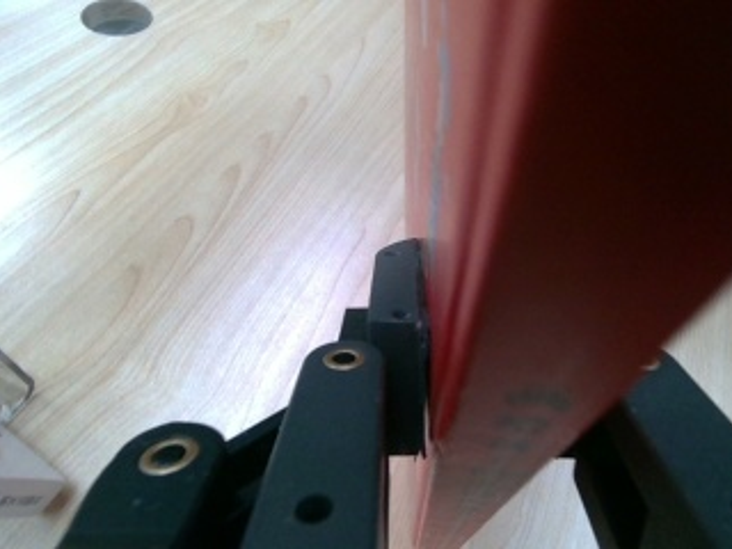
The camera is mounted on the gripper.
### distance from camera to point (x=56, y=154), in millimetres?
318 millimetres

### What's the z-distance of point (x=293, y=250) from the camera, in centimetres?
29.9 centimetres

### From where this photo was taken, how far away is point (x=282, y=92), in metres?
0.375 metres

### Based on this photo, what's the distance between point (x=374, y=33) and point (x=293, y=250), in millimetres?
243 millimetres

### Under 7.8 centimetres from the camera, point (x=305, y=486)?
yes

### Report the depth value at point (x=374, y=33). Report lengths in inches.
17.0 inches

